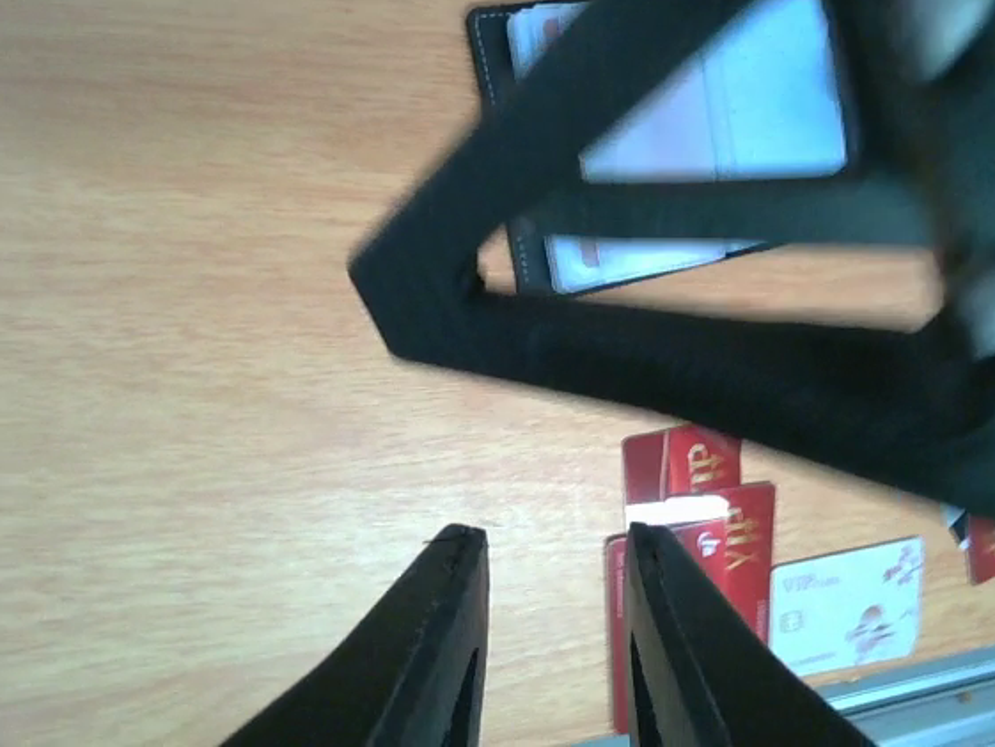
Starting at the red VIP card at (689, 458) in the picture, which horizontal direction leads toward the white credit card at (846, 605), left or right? right
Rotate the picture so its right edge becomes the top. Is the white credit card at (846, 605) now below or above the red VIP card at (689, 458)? above
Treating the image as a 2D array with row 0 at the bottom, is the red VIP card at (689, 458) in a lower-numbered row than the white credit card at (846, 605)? no
